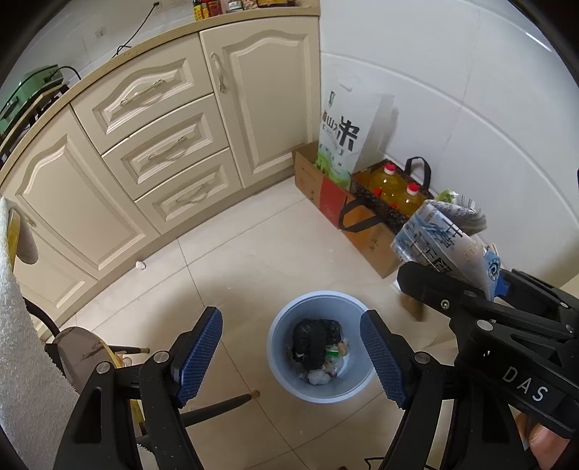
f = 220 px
> I want the one farther from the camera, the point at (368, 122) or the point at (405, 177).
The point at (405, 177)
> If I drew a straight line from the point at (442, 297) to the point at (192, 75), how long would it be?
28.0 inches
> Say the depth of the point at (409, 208).
24.2 inches
> Quick check: how far is the point at (405, 177) from the point at (368, 122)?
8.8 inches
> Please tell me the depth of the point at (352, 152) as seen from the camera.
23.9 inches
